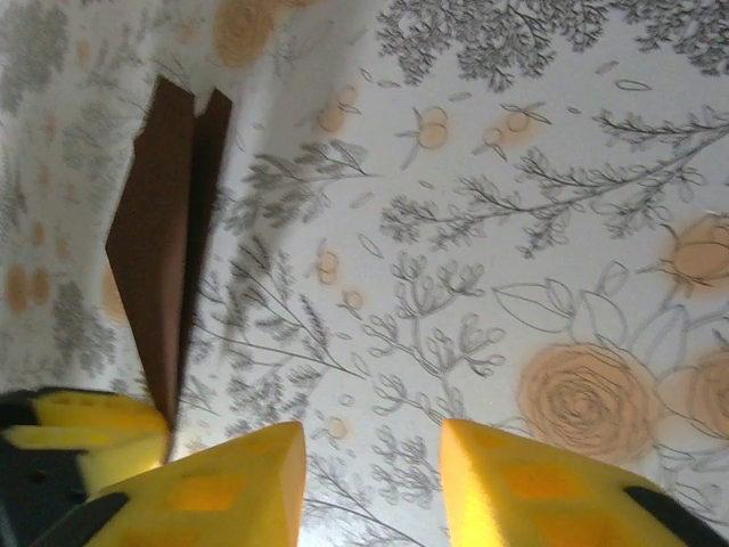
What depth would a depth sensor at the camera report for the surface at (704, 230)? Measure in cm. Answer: I'd estimate 12.0cm.
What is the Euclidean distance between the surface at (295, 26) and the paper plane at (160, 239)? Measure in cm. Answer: The distance is about 12.3cm.
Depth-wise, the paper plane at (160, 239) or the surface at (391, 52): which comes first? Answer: Closer: the surface at (391, 52)
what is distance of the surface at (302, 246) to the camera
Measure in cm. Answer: About 19.5cm from the camera.
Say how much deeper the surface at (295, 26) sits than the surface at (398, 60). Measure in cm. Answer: My estimate is 2.6cm.
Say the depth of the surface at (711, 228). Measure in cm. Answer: Approximately 12.0cm.
